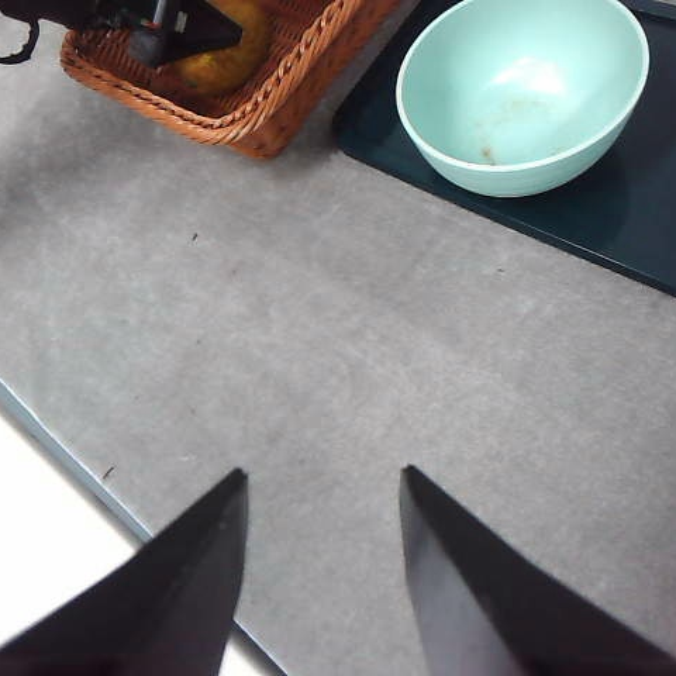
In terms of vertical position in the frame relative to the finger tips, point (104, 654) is further down.
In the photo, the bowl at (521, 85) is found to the right of the gripper.
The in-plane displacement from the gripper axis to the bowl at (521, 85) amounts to 11.7 cm to the right and 7.4 cm up.
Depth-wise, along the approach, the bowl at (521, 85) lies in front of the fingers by 29.8 cm.
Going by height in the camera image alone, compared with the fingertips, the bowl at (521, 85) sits higher.
